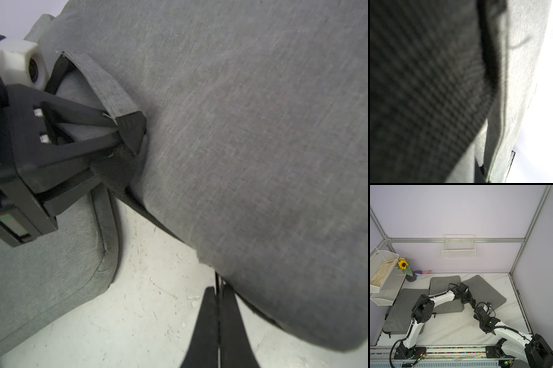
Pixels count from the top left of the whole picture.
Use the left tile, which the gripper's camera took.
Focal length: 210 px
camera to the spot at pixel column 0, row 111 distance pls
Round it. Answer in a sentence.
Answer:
The depth at the spot at pixel column 0, row 111 is 14 cm.
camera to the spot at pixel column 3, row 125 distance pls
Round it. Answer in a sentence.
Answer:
The depth at the spot at pixel column 3, row 125 is 14 cm.
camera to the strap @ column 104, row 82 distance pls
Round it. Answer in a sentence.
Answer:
The depth at the strap @ column 104, row 82 is 16 cm.
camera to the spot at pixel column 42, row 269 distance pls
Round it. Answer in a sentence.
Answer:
The depth at the spot at pixel column 42, row 269 is 23 cm.
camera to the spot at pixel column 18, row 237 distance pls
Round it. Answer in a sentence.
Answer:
The depth at the spot at pixel column 18, row 237 is 16 cm.
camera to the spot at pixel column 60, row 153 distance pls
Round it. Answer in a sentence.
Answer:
The depth at the spot at pixel column 60, row 153 is 14 cm.
